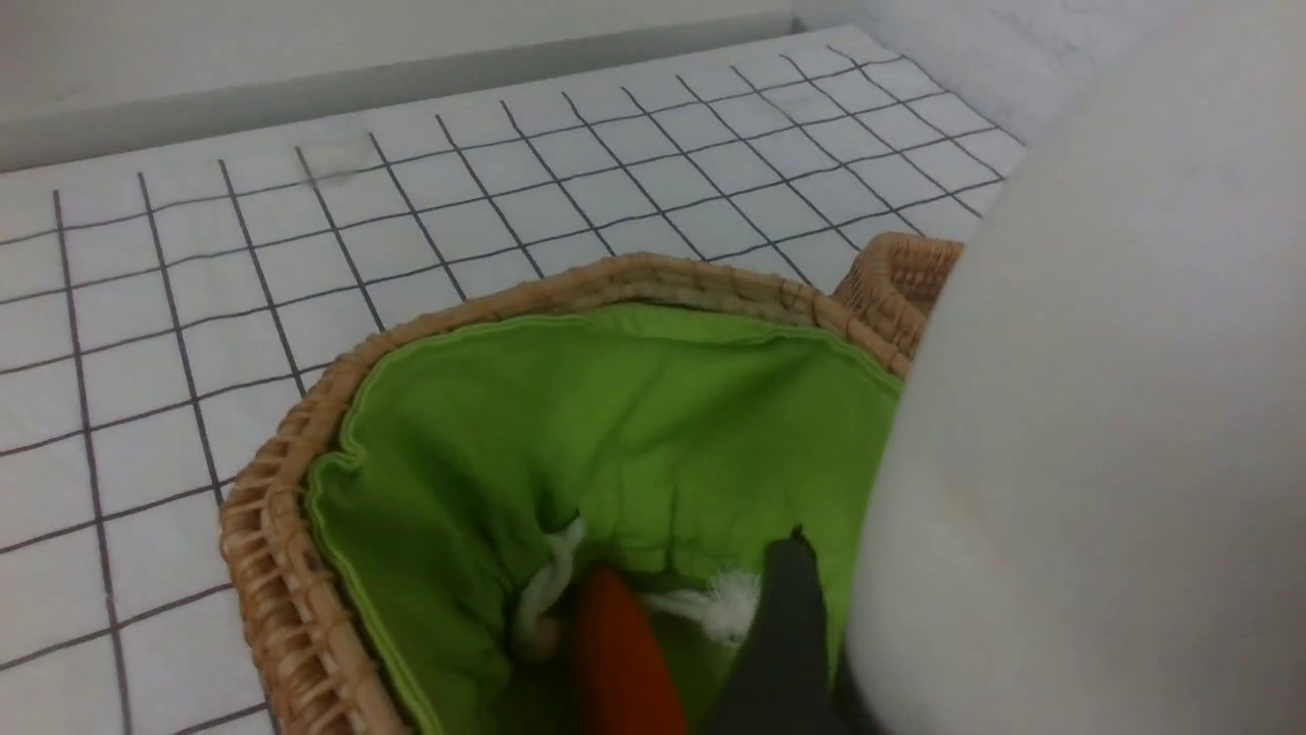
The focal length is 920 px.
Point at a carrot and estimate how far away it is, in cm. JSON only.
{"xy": [623, 677], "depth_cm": 28.7}
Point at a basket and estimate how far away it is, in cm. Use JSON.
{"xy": [668, 282], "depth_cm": 29.9}
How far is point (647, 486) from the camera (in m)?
0.306
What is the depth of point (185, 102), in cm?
63.3
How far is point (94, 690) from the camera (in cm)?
32.5
